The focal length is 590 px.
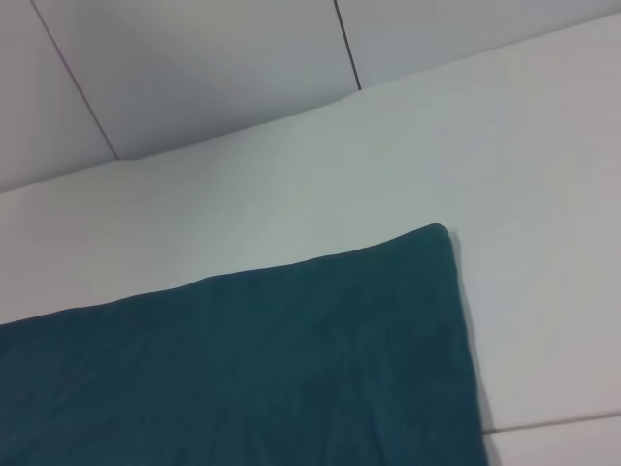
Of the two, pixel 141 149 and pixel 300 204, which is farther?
pixel 141 149

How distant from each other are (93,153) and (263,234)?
0.47m

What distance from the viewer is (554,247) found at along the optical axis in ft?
1.37

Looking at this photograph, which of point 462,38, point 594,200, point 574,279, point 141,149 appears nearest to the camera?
point 574,279

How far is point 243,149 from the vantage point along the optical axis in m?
0.79

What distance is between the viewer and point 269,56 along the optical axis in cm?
78.9

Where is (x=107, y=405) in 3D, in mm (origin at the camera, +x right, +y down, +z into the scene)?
(-151, 123, 430)

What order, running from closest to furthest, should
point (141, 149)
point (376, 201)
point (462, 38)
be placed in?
point (376, 201) < point (462, 38) < point (141, 149)

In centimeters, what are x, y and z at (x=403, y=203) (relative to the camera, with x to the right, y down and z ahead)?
(7.9, -2.9, 53.5)

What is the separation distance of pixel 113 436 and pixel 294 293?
0.541 ft

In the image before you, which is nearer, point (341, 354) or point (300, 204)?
point (341, 354)

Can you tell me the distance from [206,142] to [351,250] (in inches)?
17.27

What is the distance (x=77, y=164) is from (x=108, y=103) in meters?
0.13

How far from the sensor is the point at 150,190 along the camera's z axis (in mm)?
767

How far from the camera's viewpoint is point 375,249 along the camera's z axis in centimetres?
48.7

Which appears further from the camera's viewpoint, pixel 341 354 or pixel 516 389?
pixel 341 354

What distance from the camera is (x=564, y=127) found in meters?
0.56

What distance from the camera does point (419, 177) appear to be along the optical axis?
1.860 feet

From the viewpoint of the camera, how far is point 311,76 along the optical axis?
2.617 ft

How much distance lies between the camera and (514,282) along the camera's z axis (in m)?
0.40

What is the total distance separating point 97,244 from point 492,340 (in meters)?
0.48

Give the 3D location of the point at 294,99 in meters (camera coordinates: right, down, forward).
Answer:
(-0.030, -0.189, 0.819)

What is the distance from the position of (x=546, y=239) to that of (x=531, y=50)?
0.40 m
